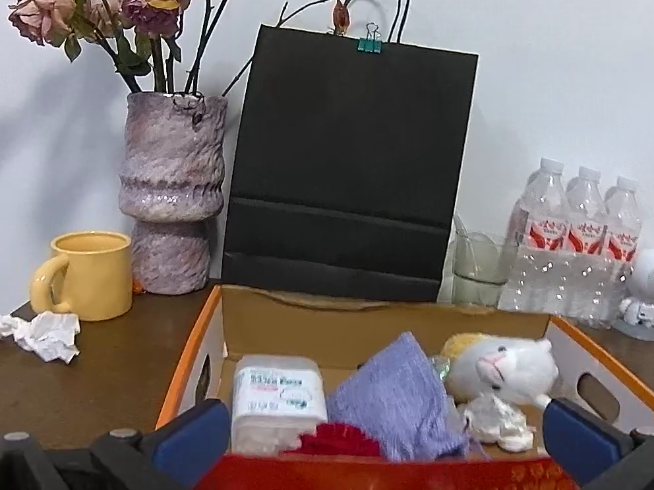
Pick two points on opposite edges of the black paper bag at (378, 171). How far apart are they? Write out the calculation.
Physical size ≈ 25.4 cm
Opposite edges: (235, 149), (457, 184)
Apparent size = √((457 − 235)² + (184 − 149)²) = 225 px
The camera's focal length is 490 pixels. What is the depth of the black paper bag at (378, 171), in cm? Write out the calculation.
Depth = focal length × physical size ÷ apparent size = 490 × 25.4 ÷ 225 = 55.3 cm
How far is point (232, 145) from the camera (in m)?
0.607
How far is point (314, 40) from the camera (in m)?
0.505
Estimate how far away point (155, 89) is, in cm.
48.2
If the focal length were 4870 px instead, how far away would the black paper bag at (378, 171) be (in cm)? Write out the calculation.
Depth = focal length × physical size ÷ apparent size = 4870 × 25.4 ÷ 225 = 549.8 cm
